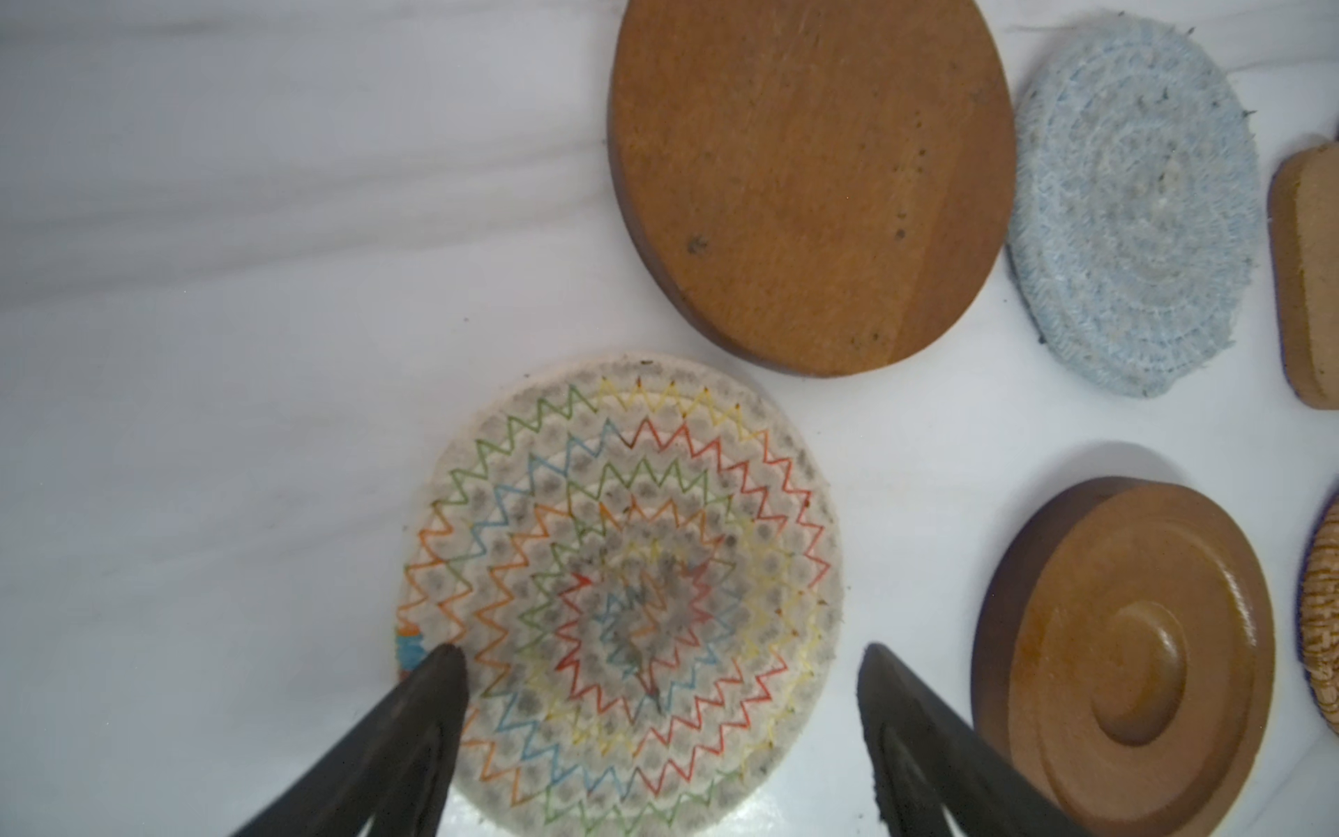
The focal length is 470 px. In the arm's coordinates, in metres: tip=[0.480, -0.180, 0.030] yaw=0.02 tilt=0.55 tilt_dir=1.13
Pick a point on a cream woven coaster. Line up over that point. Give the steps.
Cream woven coaster: at (622, 550)
Going straight down, the gripper lands at: (653, 652)
Offset right in the picture ≈ -0.008 m
Offset up in the picture ≈ 0.021 m
Picture right, in the arm's axes = (cos(yaw), sin(yaw)) = (cos(0.02), sin(0.02)) = (1.000, 0.020)
Picture up, in the arm's axes = (-sin(yaw), cos(yaw)) = (-0.020, 1.000)
Move = offset right × picture right + offset up × picture up = -0.008 × (1.000, 0.020) + 0.021 × (-0.020, 1.000) = (-0.008, 0.021) m
New position = tip + move = (0.480, -0.180) + (-0.008, 0.021) = (0.472, -0.159) m
Distance to move = √((-0.008)² + 0.021²) = 0.022 m
Lined up to begin with (within 0.02 m)? 0.022 ≥ 0.02, so no
